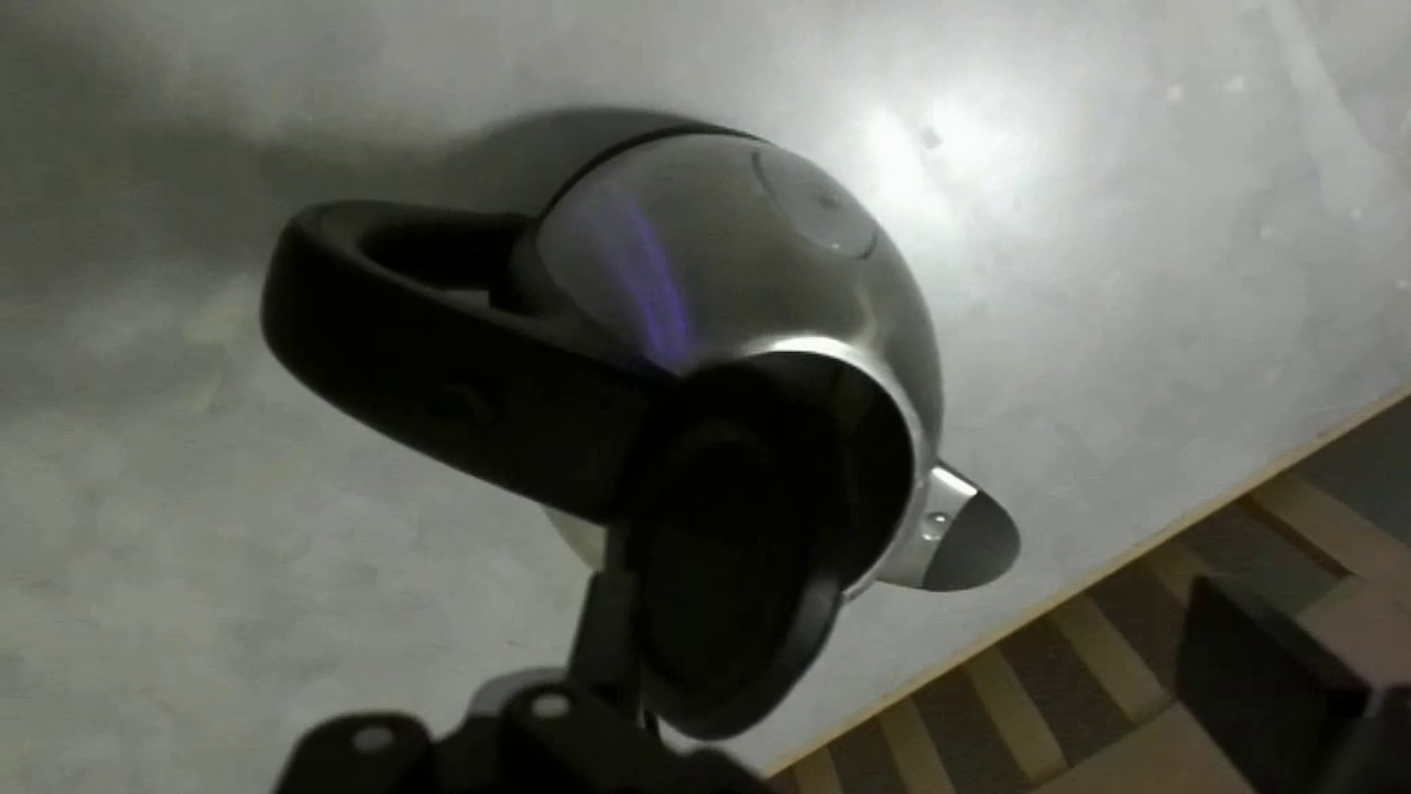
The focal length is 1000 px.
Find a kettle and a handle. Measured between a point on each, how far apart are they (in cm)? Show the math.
Kettle: at (495, 332), depth: about 23.3 cm
Handle: at (490, 386), depth: about 23.5 cm
Gap across the image: about 1.3 cm
Depth gap = 23.5 - 23.3 = 0.2 cm
Total distance = sqrt(gap across the image^2 + depth gap^2) = sqrt(1.3^2 + 0.2^2) = 1.3 cm
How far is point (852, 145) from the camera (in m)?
0.435
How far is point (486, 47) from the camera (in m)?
0.404
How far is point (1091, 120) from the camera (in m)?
0.443
